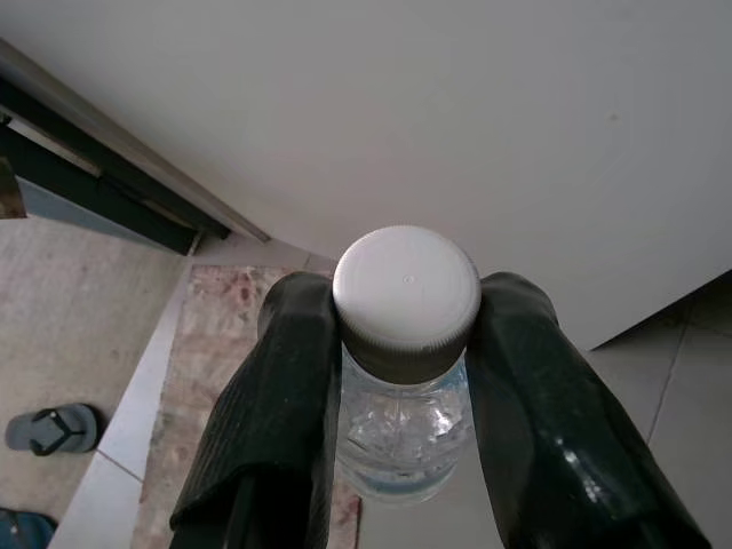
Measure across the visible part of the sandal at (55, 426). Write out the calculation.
Actual span ≈ 8.9 cm
Edges: (54, 407), (57, 452)
Span in the image = √((57 − 54)² + (452 − 407)²) = 45 px
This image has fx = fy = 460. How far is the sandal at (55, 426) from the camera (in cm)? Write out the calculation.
Distance = focal length × actual span / span in the image = 460 × 8.9 / 45 = 91.0 cm
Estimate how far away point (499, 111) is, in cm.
22.0
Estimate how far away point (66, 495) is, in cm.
90.7
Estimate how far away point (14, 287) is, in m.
1.113
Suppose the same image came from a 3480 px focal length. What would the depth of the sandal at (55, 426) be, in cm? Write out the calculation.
Distance = focal length × actual span / span in the image = 3480 × 8.9 / 45 = 688.3 cm
